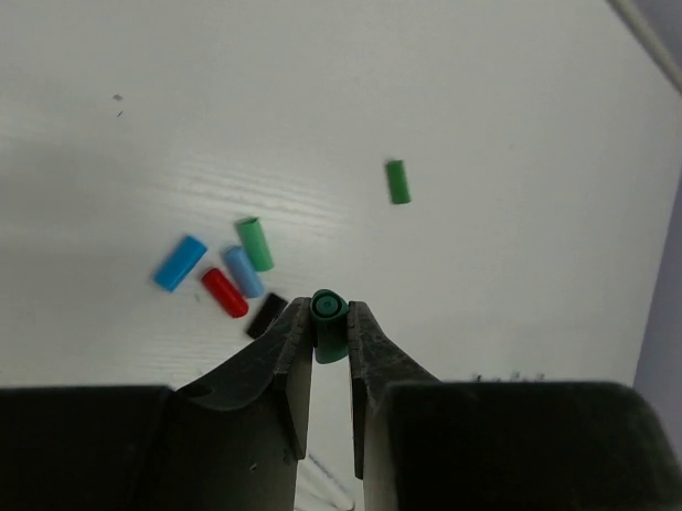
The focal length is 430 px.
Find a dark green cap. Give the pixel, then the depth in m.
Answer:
[328, 308], 0.132 m

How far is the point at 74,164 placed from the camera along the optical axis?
196 millimetres

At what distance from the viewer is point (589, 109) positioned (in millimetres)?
465

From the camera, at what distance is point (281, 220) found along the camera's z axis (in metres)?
0.263

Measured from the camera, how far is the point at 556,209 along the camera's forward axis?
45.1cm

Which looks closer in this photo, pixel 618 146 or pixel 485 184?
pixel 485 184

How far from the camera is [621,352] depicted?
0.617 m

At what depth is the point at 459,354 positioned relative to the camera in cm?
38.6

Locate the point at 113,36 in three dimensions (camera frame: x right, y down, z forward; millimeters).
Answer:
(-104, -100, 198)

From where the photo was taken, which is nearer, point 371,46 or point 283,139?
point 283,139

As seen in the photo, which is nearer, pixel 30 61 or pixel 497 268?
pixel 30 61

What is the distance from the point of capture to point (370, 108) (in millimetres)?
290

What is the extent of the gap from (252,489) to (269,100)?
8.75 inches

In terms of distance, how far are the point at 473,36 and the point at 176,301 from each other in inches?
11.73

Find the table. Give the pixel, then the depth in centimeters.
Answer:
(488, 77), 35.7 centimeters

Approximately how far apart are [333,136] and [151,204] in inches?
4.68

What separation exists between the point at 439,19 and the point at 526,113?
0.135m

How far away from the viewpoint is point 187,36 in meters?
0.216

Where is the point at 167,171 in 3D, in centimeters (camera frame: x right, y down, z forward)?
(-8.8, -4.2, 22.0)
